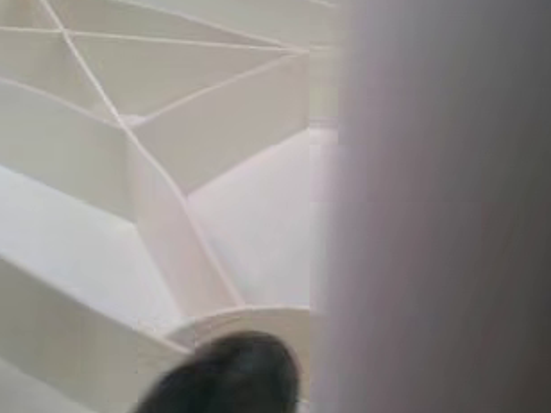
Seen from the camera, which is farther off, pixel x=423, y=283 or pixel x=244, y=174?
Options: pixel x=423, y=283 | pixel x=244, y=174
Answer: pixel x=244, y=174
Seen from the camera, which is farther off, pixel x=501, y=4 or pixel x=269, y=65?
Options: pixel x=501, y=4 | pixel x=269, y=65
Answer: pixel x=269, y=65
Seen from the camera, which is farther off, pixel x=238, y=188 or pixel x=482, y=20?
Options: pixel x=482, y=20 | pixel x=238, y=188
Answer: pixel x=238, y=188
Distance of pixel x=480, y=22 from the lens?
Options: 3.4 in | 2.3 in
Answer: 3.4 in
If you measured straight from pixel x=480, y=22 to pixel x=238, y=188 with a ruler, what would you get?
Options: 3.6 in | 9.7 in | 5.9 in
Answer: 5.9 in
